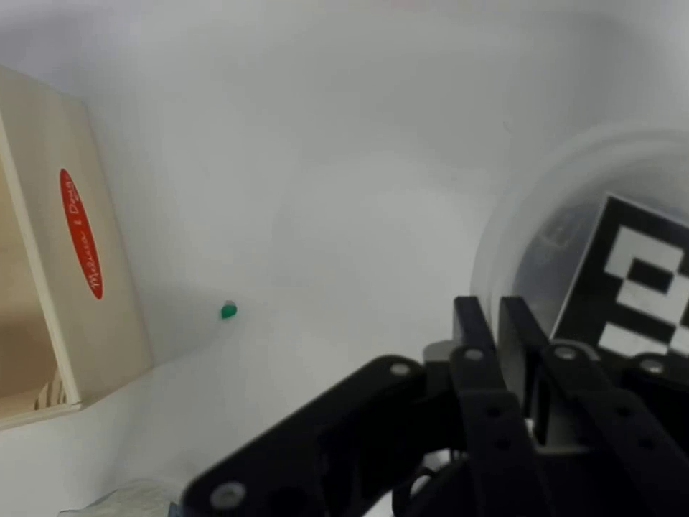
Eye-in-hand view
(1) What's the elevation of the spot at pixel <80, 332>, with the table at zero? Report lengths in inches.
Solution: 2.0
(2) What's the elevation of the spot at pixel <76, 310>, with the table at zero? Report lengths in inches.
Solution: 2.0
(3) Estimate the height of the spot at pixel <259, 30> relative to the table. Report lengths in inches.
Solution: 0.0
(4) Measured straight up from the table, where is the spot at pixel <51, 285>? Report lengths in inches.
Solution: 2.4
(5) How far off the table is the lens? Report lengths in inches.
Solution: 10.2
